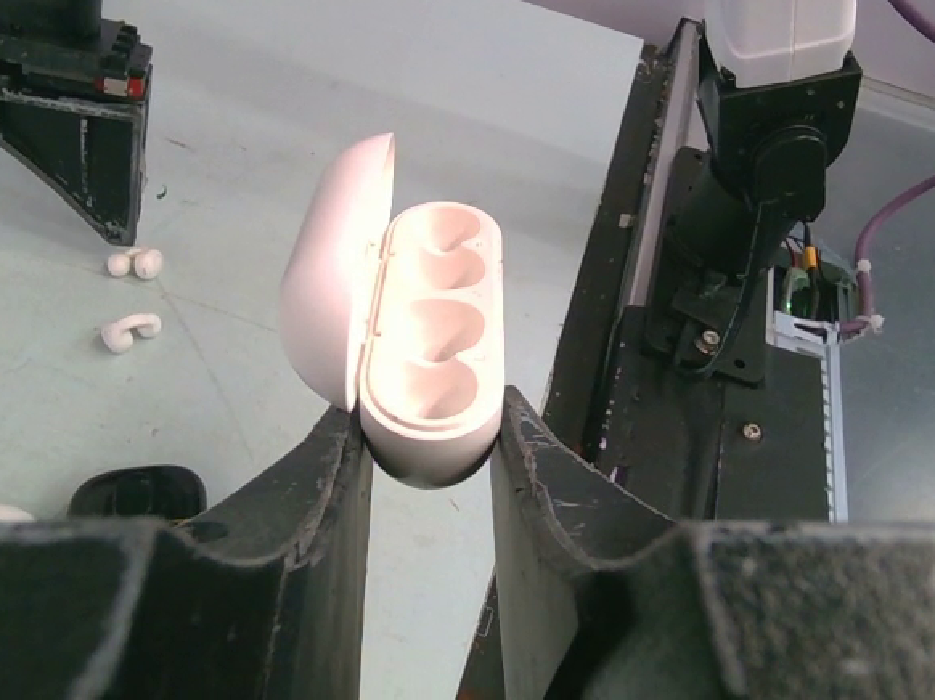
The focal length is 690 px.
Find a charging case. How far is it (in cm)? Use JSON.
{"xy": [391, 289], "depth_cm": 12.5}
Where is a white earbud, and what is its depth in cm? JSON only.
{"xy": [116, 334], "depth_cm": 33.5}
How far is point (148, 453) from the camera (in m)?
0.313
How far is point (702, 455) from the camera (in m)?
0.353
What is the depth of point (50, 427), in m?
0.312
